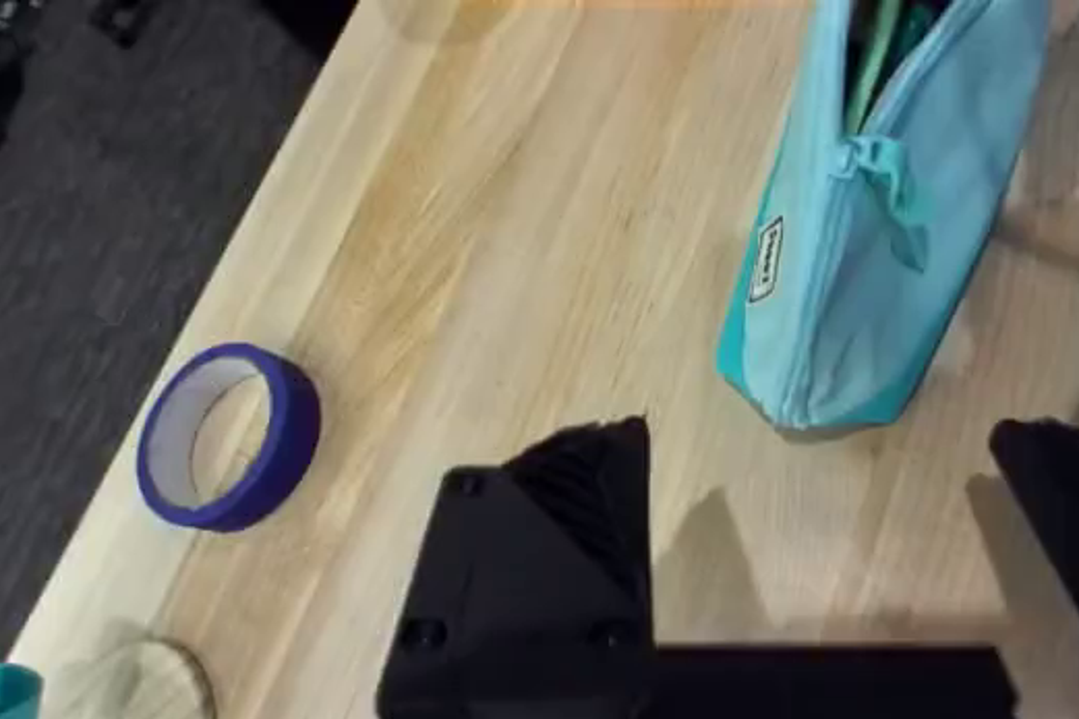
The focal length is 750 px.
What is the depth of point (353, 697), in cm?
33.4
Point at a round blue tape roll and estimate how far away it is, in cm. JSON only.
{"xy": [224, 436], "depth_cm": 41.2}
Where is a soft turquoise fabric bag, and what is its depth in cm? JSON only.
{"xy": [877, 228], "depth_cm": 23.9}
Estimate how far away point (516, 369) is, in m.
0.363
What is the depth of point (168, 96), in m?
2.123
